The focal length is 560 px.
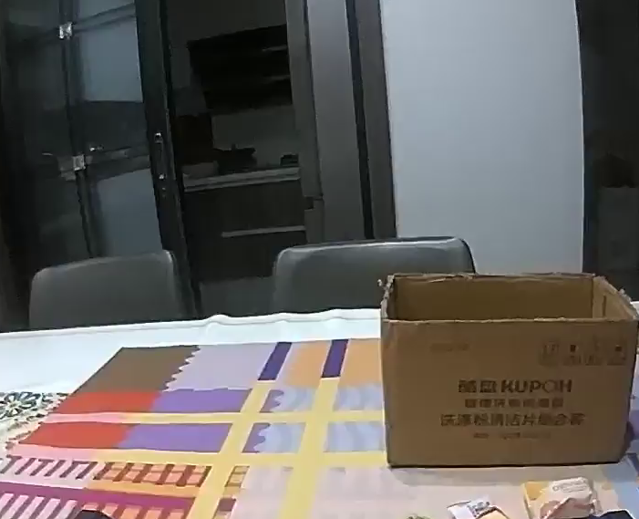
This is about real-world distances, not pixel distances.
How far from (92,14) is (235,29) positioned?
198.5cm

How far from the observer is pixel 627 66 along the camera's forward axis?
10.968 ft

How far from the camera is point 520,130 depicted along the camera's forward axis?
1612mm

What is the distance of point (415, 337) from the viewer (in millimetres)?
477

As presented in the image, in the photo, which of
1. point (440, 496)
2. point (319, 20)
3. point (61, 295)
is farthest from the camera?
point (319, 20)

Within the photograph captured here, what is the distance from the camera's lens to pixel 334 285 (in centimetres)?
103.6

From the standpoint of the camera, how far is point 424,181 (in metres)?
1.69

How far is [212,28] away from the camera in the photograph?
3.67 m

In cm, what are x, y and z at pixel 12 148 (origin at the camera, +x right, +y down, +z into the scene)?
(-121.0, -48.4, 196.7)

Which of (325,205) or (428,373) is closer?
(428,373)

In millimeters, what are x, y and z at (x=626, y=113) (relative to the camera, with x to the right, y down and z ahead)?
(2112, -1110, 3444)

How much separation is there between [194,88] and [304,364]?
11.849 ft

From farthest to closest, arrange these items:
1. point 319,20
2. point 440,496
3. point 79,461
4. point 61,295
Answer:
point 319,20, point 61,295, point 79,461, point 440,496

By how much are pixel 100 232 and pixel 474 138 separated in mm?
1363

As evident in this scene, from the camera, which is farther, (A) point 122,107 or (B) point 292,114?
(B) point 292,114

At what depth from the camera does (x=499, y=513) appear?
0.42 meters

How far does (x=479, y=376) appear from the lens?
473 mm

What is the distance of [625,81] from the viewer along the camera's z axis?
11.098ft

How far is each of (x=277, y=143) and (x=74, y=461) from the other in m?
3.58

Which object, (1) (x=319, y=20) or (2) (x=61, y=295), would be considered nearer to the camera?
(2) (x=61, y=295)

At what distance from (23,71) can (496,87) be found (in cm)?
170.3

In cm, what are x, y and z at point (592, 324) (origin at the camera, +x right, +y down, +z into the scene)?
(23.4, 4.9, 44.0)

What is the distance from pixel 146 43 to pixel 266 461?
165.8 centimetres
